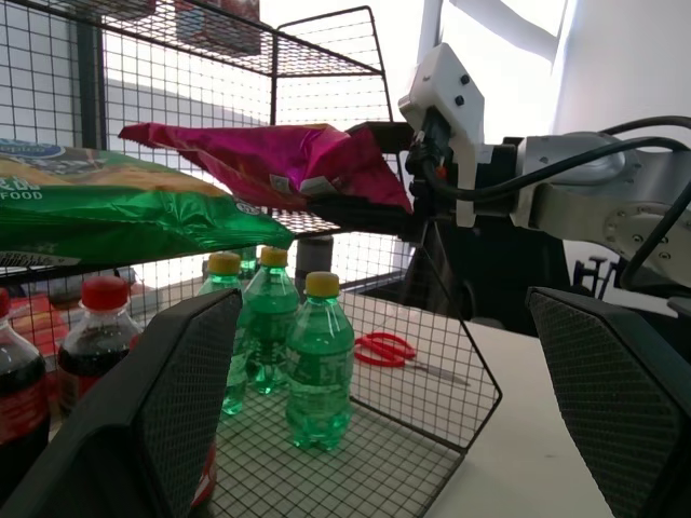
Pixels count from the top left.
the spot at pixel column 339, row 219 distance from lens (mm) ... 293
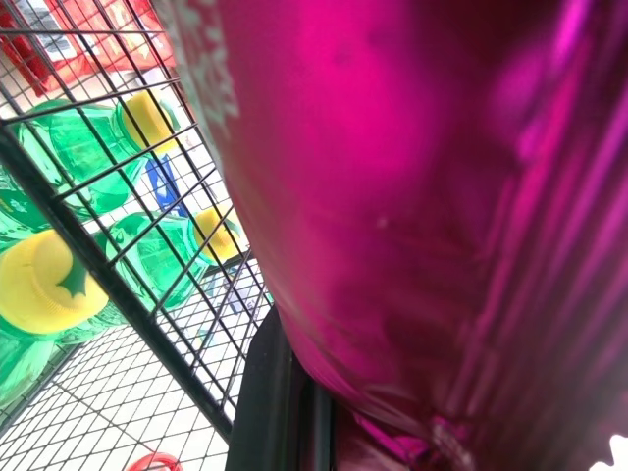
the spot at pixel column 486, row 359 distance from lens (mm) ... 60
